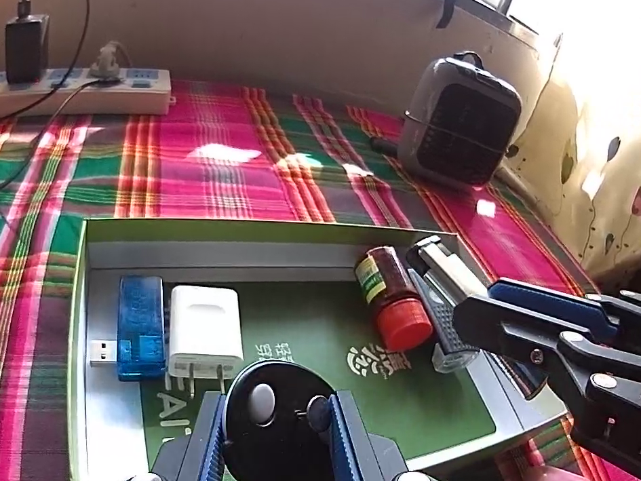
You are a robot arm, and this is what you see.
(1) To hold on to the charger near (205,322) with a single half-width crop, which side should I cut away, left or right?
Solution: right
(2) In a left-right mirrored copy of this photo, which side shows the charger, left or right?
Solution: right
